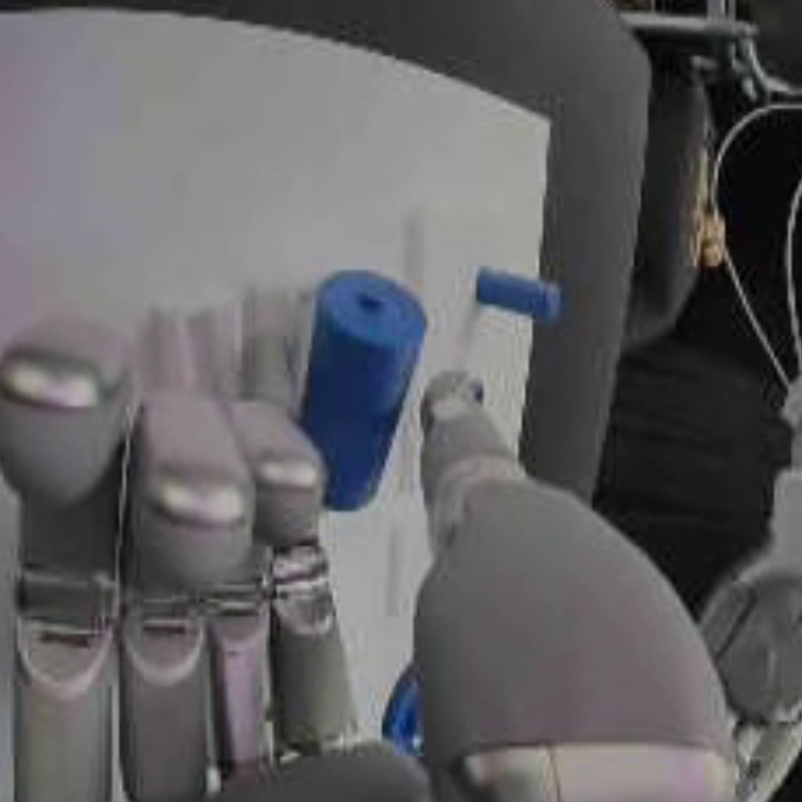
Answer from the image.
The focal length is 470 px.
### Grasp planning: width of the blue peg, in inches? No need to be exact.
~1 in.

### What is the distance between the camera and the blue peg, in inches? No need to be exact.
~5 in.

